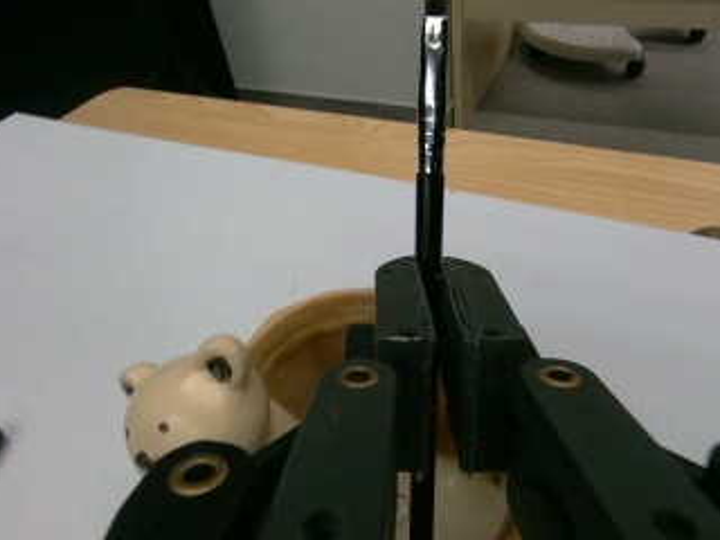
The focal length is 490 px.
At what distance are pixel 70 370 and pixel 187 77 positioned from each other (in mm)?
1330

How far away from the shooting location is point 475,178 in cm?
31.3

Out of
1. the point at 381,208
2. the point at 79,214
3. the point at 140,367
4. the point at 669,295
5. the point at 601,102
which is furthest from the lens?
the point at 601,102

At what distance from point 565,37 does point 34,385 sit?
1749 mm

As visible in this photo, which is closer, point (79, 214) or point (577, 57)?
point (79, 214)

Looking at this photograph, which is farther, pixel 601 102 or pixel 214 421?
pixel 601 102

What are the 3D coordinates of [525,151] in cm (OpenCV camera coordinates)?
(11.3, -8.0, 32.6)

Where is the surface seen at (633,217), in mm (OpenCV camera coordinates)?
(156, -30, 270)

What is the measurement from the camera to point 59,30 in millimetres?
1062

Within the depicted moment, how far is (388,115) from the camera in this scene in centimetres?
149.1

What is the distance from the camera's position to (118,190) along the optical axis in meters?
0.332

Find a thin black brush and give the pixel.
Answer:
(428, 145)

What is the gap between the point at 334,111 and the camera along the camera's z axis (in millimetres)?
1555

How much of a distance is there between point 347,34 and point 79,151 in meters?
1.158

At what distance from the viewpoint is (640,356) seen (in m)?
0.188

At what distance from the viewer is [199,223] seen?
0.293 meters

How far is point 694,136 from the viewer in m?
1.283

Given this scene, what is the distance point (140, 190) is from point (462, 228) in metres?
0.213
